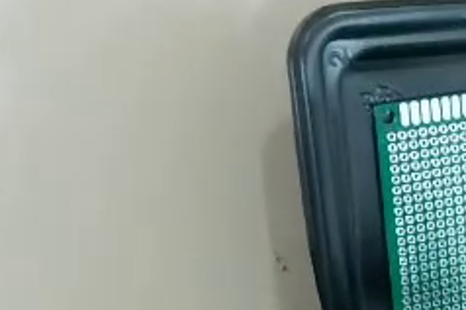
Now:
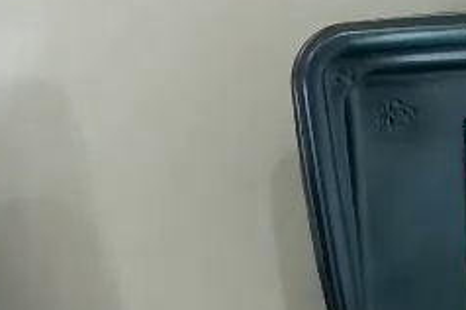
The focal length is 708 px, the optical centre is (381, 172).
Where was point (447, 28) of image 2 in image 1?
moved
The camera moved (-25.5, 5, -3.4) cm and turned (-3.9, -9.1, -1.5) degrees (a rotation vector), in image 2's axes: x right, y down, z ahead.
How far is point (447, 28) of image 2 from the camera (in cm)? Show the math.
Match in image 1: it moved, so can't triangulate
Depth ≈ 12.2 cm
